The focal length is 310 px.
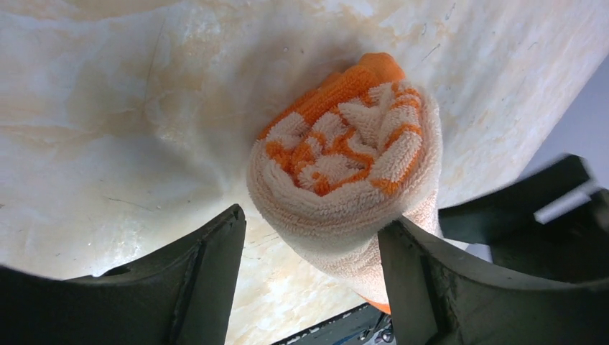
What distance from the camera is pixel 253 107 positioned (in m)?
0.141

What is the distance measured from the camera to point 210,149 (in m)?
0.138

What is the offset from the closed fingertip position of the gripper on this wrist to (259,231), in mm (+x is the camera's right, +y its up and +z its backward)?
(-31, -17, -43)

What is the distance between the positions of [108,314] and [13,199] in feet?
0.273

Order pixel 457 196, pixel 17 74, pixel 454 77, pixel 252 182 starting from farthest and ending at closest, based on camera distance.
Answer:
pixel 457 196, pixel 454 77, pixel 252 182, pixel 17 74

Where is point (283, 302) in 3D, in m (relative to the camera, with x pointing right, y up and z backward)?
(-0.023, -0.112, -0.266)

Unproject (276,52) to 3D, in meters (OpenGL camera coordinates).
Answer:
(-0.014, 0.052, -0.133)

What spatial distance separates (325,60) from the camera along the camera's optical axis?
153mm

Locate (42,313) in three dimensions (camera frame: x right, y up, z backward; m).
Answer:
(-0.035, -0.019, -0.041)

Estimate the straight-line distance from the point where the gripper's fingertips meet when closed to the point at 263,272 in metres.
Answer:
0.093

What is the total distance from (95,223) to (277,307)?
0.589 ft

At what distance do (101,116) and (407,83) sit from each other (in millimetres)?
119

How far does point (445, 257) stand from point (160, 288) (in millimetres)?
72

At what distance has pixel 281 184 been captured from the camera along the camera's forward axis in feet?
0.418

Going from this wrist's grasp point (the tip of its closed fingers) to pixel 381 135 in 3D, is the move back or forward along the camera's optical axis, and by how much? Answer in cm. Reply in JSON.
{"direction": "back", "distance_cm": 2.4}

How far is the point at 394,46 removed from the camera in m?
0.181

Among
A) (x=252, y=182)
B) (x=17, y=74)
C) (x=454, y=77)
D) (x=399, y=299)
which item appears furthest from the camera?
(x=454, y=77)

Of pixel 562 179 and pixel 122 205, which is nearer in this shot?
pixel 122 205

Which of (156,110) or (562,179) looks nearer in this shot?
(156,110)

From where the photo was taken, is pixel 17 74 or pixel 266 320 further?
pixel 266 320

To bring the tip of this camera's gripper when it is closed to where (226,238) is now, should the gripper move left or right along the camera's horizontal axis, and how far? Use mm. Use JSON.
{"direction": "left", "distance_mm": 31}

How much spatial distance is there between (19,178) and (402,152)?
130mm

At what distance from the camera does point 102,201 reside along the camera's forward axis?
0.120 m

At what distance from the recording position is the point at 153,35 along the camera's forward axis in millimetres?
101

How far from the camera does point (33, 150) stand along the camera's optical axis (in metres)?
0.097

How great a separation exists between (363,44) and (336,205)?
0.093 m

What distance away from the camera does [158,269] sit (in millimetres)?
74
